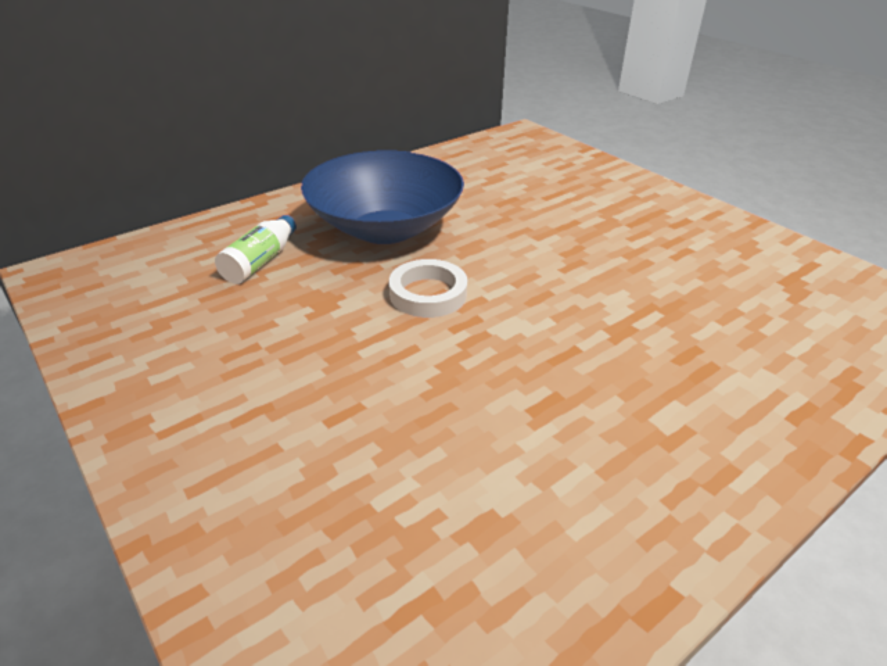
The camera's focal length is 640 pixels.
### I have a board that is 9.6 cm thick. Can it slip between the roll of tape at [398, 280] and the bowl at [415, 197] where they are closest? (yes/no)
No.

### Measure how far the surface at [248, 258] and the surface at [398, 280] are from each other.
About 21.1 cm.

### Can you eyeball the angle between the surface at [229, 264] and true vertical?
About 1 deg.

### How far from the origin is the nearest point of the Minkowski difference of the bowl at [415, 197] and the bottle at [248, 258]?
About 3.8 cm.

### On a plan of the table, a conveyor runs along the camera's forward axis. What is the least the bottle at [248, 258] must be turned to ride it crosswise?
About 66 deg.

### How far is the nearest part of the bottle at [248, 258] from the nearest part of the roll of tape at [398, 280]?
About 18.4 cm.

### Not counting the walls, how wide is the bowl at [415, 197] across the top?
About 24.0 cm.

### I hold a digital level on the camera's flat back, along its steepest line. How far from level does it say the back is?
About 52 deg.

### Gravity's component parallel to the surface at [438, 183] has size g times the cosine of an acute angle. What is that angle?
About 41 deg.

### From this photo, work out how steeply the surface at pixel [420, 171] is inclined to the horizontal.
About 53 deg.

